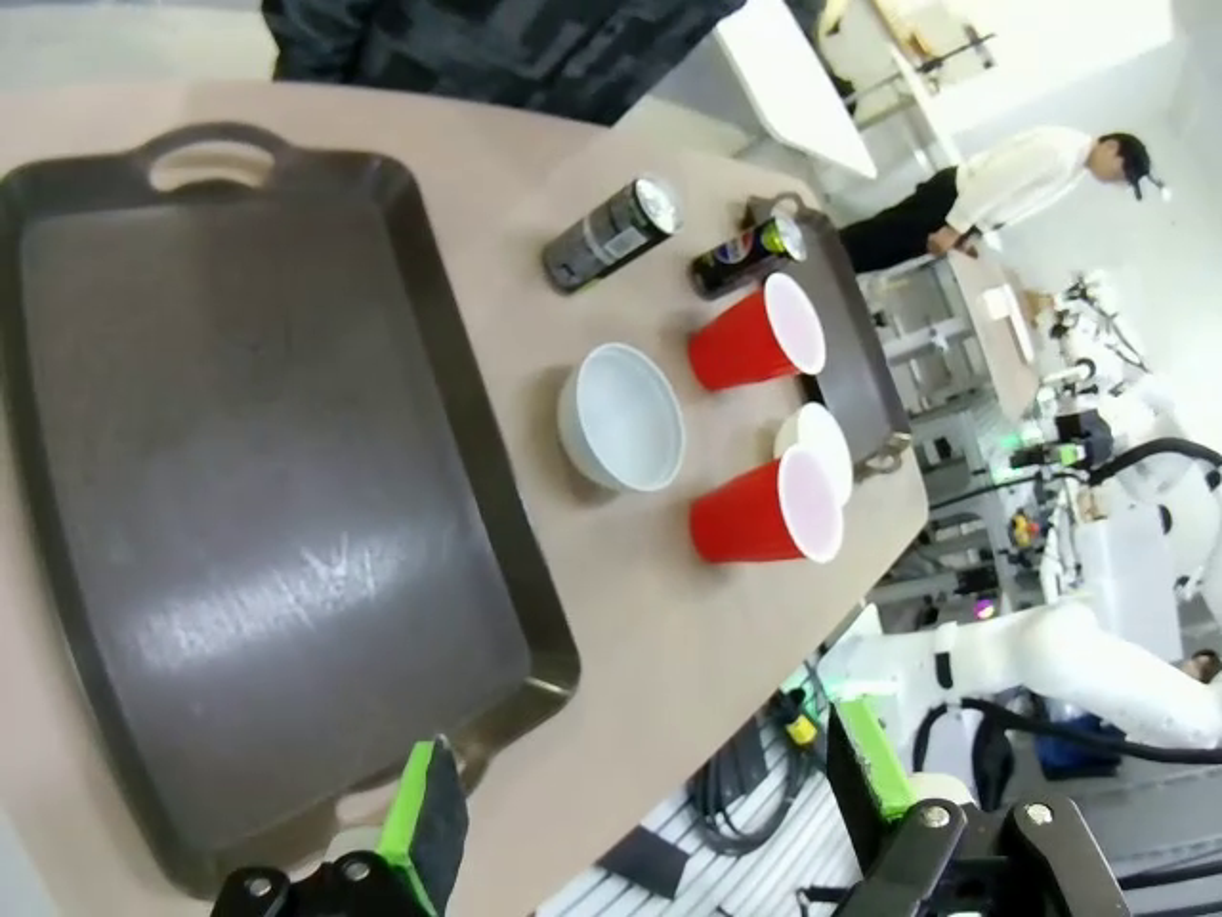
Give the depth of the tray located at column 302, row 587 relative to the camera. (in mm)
Roughly 365 mm.
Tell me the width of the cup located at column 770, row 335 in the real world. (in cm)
7.7 cm
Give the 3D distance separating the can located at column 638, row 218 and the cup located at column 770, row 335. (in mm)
I get 157 mm.
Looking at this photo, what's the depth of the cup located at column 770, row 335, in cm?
The cup located at column 770, row 335 sits about 57.5 cm away.
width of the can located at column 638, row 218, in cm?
Approximately 4.9 cm.
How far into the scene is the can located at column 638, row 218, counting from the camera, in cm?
50.1 cm or so.
